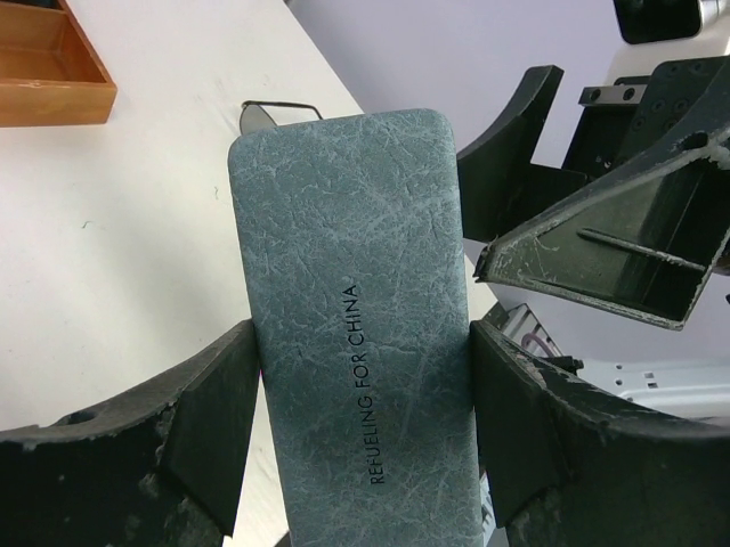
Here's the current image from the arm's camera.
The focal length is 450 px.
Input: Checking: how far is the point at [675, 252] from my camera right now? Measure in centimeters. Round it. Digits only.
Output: 16
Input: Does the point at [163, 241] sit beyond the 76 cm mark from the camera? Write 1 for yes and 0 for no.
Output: 0
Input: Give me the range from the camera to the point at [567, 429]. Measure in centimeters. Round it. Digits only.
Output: 7
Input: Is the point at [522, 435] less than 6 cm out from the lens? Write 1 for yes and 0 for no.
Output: 0
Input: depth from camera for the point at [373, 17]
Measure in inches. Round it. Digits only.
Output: 30
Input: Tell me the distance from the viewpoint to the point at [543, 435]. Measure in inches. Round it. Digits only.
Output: 3
